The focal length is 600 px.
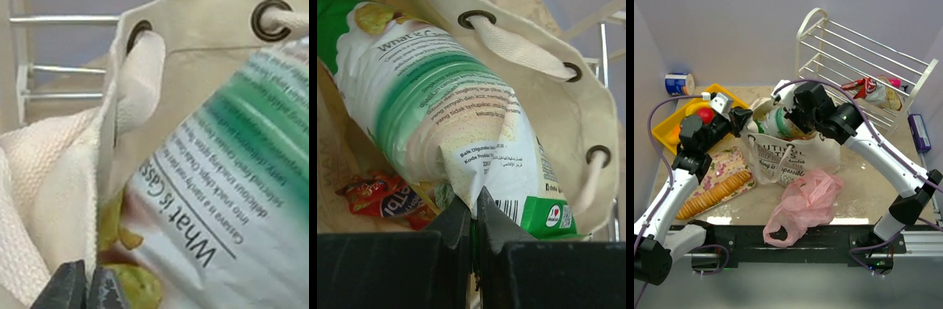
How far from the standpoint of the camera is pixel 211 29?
404 mm

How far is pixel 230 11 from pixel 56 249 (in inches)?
10.89

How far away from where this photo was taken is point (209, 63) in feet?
1.351

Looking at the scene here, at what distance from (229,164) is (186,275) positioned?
4.0cm

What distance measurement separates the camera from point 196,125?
222 millimetres

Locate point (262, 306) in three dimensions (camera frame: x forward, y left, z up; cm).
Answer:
(19.8, -3.5, -5.0)

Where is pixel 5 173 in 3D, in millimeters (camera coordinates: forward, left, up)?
(188, 47, -6)

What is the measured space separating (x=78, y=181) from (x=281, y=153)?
0.224ft

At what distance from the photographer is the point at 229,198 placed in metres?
0.202

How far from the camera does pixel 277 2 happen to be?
394 millimetres

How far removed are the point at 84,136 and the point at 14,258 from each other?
0.178 feet

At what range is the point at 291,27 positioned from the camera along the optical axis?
0.385m

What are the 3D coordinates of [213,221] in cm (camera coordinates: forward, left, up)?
(20.3, -2.0, -2.3)

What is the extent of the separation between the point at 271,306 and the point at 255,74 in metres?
0.079

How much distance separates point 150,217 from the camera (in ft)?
0.703

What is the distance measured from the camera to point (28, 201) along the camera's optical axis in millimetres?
182

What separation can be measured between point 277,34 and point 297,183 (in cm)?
22.4

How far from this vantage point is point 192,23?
399 mm
